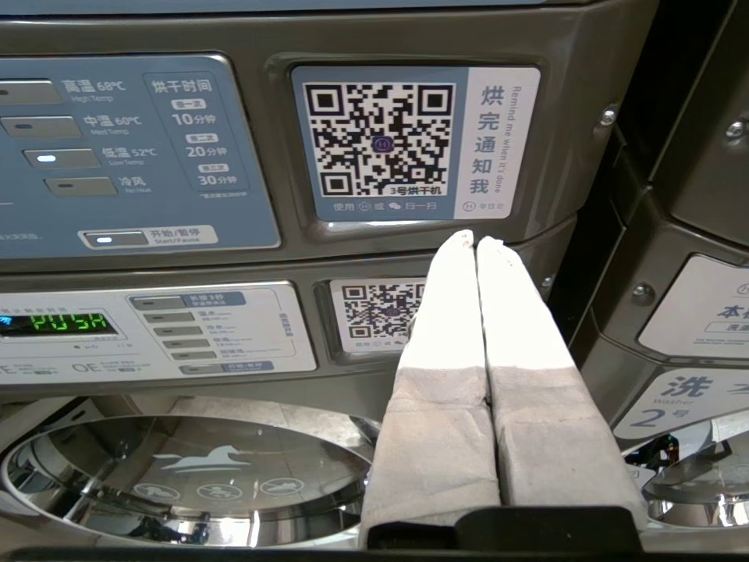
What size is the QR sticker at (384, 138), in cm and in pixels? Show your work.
Physical span ≈ 6.0 cm
Endpoints: (313, 140), (451, 138)
Span in pixels = √((451 − 313)² + (140 − 138)²) = 138 px
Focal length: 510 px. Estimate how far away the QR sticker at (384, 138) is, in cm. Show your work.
Distance from the camera = focal length × physical span / span in pixels = 510 × 6.0 / 138 = 22.2 cm
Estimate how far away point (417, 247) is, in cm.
28.1
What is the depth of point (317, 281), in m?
0.29
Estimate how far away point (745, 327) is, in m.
0.35
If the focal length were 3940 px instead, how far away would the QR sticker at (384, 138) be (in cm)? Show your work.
Distance from the camera = focal length × physical span / span in pixels = 3940 × 6.0 / 138 = 171.3 cm
